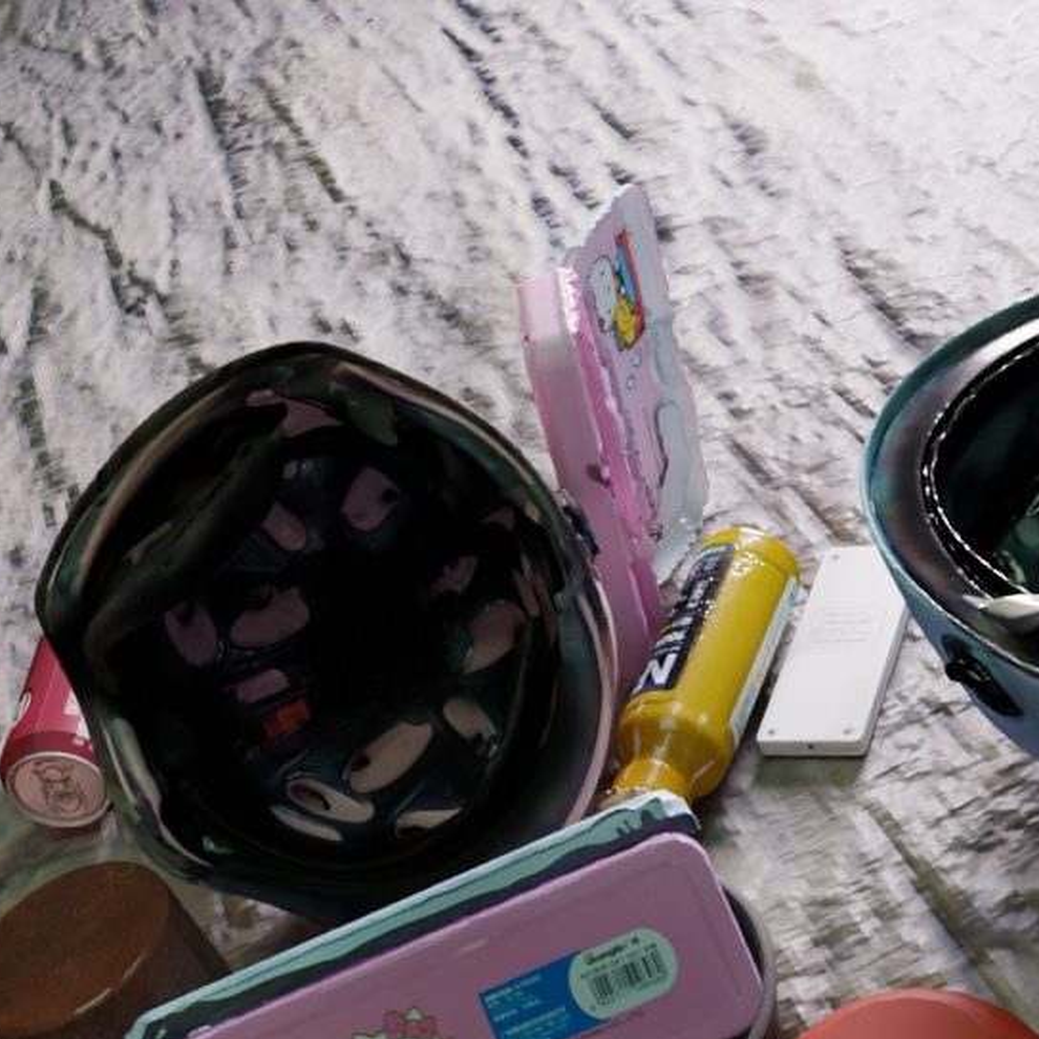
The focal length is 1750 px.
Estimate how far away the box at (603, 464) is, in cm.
83.4
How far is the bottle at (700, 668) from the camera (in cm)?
79.6
